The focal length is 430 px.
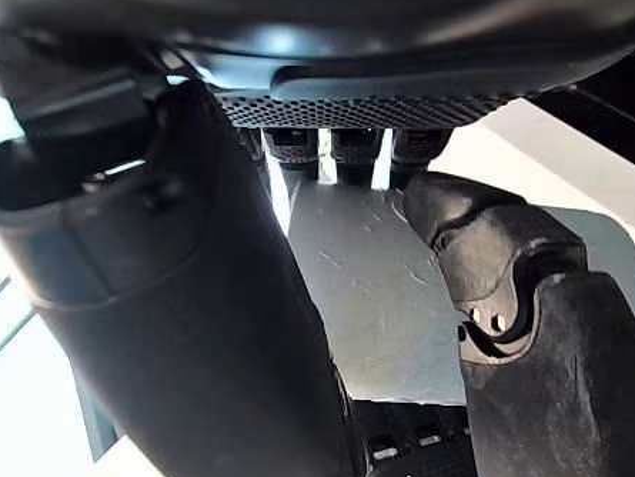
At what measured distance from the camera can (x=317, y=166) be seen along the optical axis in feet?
0.410

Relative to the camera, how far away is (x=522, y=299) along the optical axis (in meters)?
0.078

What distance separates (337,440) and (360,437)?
16 millimetres

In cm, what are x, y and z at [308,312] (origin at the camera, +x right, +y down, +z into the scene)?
(-0.1, 1.3, 7.8)

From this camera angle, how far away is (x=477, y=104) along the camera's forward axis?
7.2 centimetres

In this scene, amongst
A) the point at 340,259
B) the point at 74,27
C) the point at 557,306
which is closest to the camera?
the point at 74,27

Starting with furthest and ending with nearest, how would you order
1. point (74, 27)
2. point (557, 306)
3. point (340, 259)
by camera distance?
point (340, 259) > point (557, 306) > point (74, 27)

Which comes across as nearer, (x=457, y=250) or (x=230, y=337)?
(x=230, y=337)

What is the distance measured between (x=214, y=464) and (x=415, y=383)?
0.177 ft

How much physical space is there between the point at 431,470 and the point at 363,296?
0.067 metres

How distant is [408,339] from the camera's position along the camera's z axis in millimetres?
111

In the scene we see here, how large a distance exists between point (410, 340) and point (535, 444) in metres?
0.039

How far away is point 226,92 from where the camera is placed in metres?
0.071

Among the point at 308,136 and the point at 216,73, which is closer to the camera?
the point at 216,73

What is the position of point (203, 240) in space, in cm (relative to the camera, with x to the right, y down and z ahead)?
(-1.6, 0.0, 6.0)

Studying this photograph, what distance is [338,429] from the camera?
0.088 m

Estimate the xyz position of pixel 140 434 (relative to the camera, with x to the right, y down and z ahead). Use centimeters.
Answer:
(-2.8, 3.1, 7.2)

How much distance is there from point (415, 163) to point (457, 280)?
0.125 feet

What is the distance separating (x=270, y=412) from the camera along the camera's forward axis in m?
0.075

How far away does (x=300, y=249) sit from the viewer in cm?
11.7

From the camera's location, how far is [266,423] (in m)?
0.076

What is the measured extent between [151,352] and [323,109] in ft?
0.156

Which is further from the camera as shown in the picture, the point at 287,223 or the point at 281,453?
the point at 287,223
